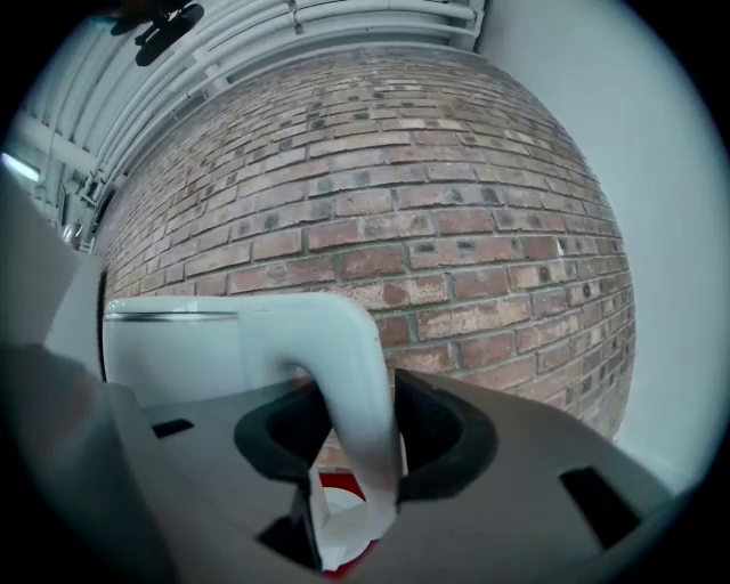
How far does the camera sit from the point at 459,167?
11.7 inches

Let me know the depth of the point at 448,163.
11.8 inches

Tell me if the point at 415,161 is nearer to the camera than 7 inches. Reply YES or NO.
NO

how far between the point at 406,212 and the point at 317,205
6.7 inches

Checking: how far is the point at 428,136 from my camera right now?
12.4 inches

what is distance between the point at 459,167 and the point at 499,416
16.9 inches

